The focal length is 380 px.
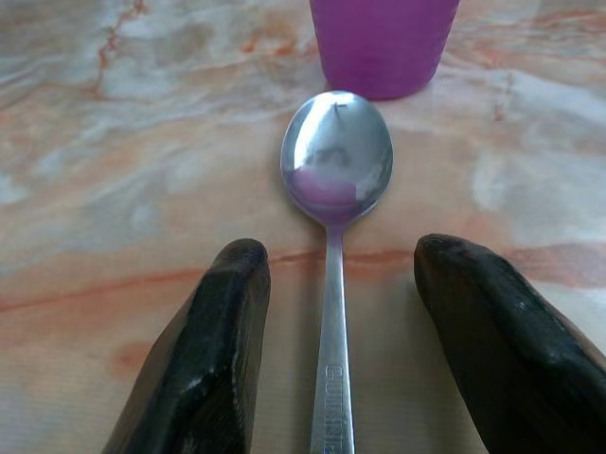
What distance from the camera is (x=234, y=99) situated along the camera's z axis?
0.594ft

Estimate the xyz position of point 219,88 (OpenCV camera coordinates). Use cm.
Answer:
(-4.1, -6.7, 19.0)

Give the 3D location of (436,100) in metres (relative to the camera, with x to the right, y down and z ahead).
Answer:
(0.057, -0.052, 0.163)

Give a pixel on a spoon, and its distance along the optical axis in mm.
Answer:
(334, 227), 119 mm

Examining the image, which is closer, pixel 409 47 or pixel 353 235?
pixel 353 235

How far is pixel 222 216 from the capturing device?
0.131 meters

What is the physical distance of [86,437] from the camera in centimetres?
8.8

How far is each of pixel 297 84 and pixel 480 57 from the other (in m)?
0.089

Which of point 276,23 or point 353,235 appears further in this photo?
point 276,23

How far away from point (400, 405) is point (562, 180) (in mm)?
94

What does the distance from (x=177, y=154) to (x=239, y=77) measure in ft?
0.209

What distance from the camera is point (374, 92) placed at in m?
0.161

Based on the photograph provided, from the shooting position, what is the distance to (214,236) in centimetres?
12.5

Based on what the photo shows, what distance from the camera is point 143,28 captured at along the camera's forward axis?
10.11 inches

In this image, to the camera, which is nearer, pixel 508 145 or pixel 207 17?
pixel 508 145

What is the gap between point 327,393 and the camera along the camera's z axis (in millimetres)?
86

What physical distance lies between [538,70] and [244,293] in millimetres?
172

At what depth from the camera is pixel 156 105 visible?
0.186 meters
